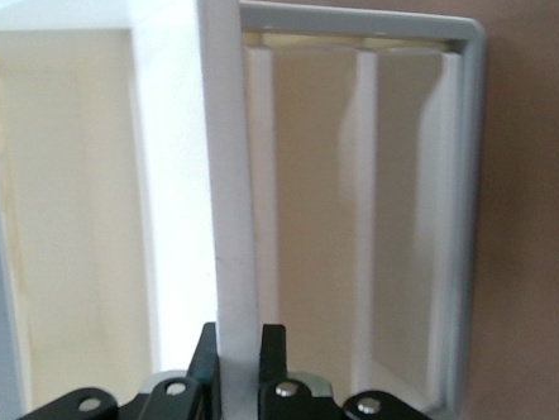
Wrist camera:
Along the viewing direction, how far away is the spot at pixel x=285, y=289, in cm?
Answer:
Around 29.5 cm
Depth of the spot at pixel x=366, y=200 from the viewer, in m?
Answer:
Around 0.294 m
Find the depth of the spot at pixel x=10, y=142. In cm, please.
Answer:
Around 24.0 cm
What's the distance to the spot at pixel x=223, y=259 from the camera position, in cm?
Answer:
Around 13.5 cm
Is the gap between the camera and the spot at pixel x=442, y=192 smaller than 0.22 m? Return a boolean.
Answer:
False
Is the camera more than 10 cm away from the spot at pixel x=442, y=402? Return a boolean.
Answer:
True
